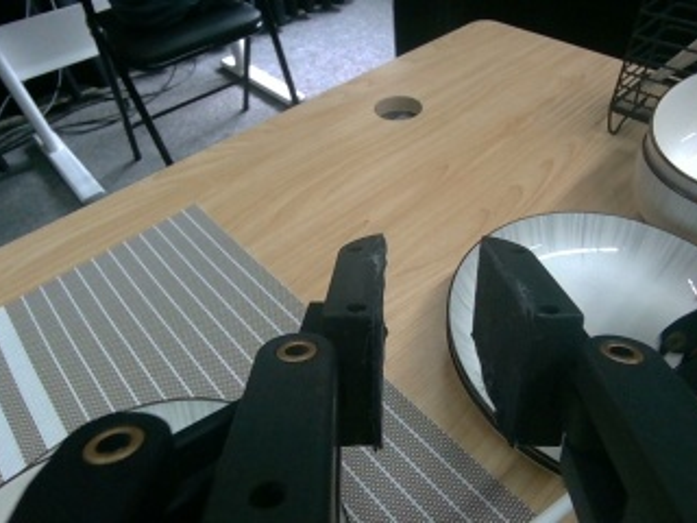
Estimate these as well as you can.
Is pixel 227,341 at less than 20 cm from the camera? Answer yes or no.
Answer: No.
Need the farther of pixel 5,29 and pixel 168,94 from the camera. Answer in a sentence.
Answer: As for pixel 5,29 and pixel 168,94, the farther away is pixel 168,94.
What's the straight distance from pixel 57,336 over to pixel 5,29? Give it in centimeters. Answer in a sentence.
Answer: Pixel 57,336 and pixel 5,29 are 152 cm apart.
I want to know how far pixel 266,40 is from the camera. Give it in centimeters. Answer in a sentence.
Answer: From where the picture was taken, pixel 266,40 is about 218 cm away.
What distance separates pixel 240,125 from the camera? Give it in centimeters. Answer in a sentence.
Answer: The range from the camera to pixel 240,125 is 169 cm.
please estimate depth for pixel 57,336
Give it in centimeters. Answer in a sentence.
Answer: The distance from the camera to pixel 57,336 is 33 cm.
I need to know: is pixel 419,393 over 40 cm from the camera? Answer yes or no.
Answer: No.
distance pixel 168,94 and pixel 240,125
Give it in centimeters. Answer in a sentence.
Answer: The real-world distance between pixel 168,94 and pixel 240,125 is approximately 42 cm.
